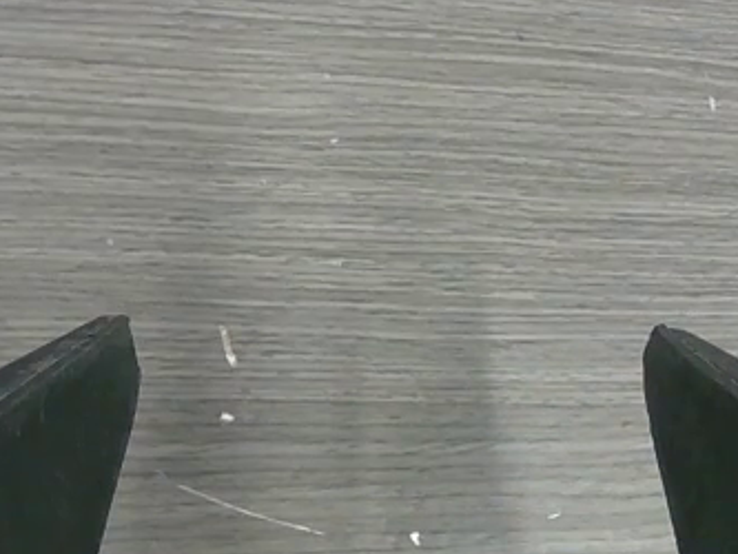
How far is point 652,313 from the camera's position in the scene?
0.241 m

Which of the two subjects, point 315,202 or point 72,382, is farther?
point 315,202

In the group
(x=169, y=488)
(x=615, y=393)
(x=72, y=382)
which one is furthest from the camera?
(x=615, y=393)

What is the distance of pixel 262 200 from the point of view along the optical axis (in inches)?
9.16

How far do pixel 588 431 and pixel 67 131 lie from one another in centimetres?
15.9

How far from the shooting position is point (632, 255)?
24.4cm

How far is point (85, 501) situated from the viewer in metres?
0.128

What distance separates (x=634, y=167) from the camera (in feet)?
0.822

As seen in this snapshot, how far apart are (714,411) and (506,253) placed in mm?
126

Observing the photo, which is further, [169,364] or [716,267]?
[716,267]

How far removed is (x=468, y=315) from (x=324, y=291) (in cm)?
3.9

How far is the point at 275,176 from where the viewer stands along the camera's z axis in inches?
9.24

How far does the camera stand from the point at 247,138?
23.6cm

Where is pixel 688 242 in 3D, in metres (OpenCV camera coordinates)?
(0.092, -0.010, 0.248)

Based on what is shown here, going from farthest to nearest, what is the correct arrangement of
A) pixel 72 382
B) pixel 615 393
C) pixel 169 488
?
pixel 615 393
pixel 169 488
pixel 72 382

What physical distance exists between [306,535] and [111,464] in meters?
0.086

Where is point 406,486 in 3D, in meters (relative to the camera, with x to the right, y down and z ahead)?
(0.010, 0.053, 0.221)

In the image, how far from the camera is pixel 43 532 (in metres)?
0.114

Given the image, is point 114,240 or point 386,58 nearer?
point 114,240

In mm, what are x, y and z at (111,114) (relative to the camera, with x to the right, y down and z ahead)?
(-68, -44, 232)

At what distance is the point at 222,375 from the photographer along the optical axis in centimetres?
22.1
